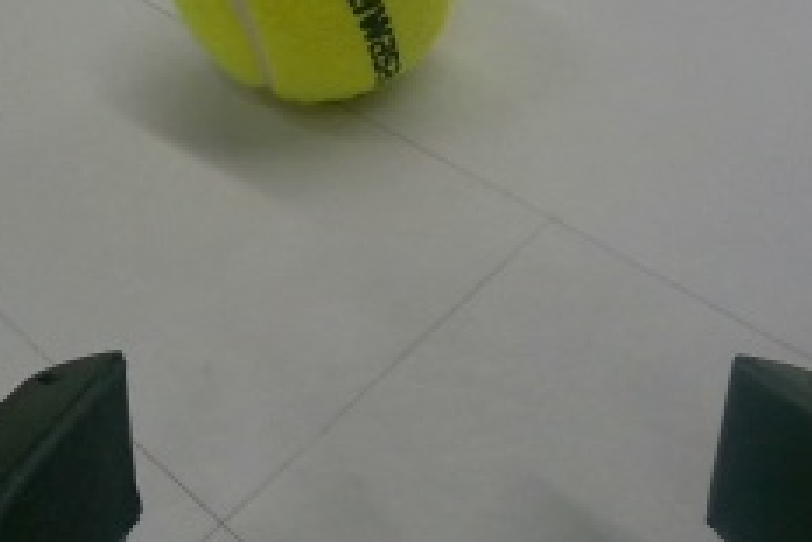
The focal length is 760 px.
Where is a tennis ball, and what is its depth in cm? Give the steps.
Pixel: (313, 15)
Edges: (187, 20), (446, 20)
Size in pixels = 446 - 187 = 259 px
Real size ≈ 5.5 cm
Distance = focal length · real size / size in pixels = 760 · 5.5 / 259 = 16.1 cm
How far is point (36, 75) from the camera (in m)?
0.196
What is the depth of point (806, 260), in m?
0.153
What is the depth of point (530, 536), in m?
0.120
